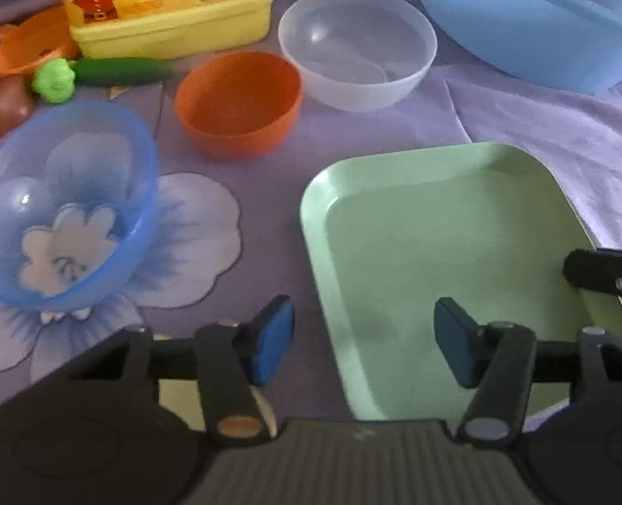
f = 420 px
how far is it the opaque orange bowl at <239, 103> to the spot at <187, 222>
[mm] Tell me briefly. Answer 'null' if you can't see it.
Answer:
It comes to 73 mm.
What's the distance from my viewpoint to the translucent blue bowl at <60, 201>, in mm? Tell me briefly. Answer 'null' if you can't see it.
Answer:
That's 207 mm.
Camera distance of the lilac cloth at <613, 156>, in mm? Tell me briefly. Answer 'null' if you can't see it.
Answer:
That's 226 mm.
